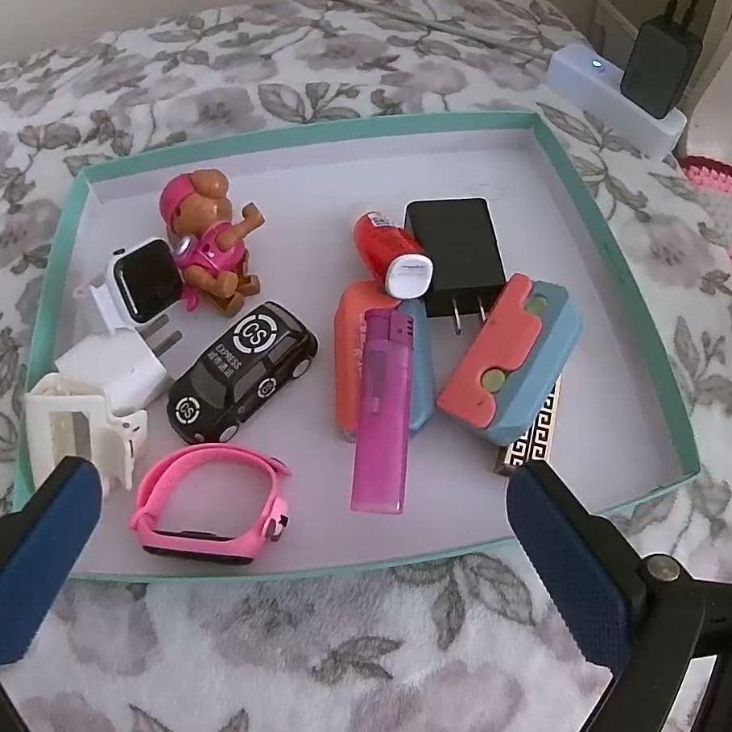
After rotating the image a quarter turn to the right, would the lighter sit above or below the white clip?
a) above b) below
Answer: b)
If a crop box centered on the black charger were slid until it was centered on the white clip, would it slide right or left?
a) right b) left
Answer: b)
